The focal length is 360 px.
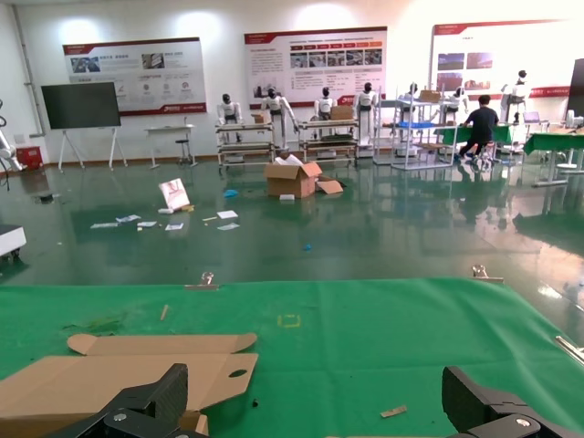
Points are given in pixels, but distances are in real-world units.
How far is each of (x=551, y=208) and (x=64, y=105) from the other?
314.33 inches

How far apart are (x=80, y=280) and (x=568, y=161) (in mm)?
6836

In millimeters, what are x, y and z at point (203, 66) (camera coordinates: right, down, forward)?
(-1742, -3002, 6884)

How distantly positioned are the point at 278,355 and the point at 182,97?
7.318 meters

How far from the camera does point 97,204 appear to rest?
4448 millimetres

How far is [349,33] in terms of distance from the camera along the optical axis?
671.2cm

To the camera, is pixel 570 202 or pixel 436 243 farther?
pixel 570 202

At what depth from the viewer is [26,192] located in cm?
516.7

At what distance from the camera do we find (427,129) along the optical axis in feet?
20.749

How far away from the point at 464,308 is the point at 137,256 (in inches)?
110.31

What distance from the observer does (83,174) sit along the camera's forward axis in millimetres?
6401

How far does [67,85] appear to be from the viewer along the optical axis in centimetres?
656.1

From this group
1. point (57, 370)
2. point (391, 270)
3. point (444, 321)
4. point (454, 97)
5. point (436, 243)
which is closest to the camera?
point (57, 370)

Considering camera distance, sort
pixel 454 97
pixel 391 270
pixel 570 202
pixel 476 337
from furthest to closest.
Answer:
1. pixel 454 97
2. pixel 570 202
3. pixel 391 270
4. pixel 476 337

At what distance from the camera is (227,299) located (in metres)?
0.711

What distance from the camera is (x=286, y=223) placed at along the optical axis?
3722 millimetres

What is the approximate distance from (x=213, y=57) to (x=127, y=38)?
61.98 inches

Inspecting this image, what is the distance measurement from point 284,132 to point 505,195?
3864mm

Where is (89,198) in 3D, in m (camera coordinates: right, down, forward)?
(-2.736, -0.306, 4.759)

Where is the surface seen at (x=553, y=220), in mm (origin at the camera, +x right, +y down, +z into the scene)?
(2707, -9, 3690)

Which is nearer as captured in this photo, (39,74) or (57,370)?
(57,370)

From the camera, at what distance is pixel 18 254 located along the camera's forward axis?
295.4cm

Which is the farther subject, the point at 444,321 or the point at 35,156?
the point at 35,156
